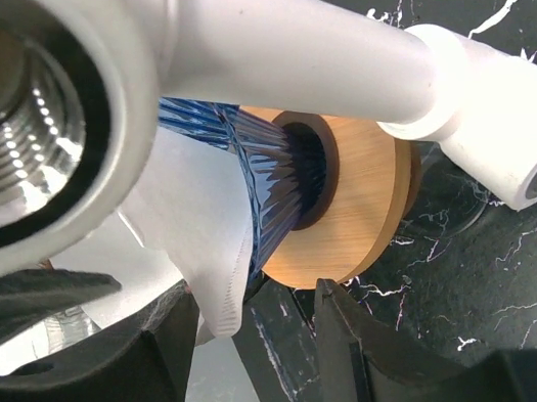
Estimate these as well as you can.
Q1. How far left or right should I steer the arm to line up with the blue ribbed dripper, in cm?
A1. 1.0 cm right.

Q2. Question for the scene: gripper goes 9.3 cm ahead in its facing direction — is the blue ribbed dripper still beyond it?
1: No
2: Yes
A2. 1

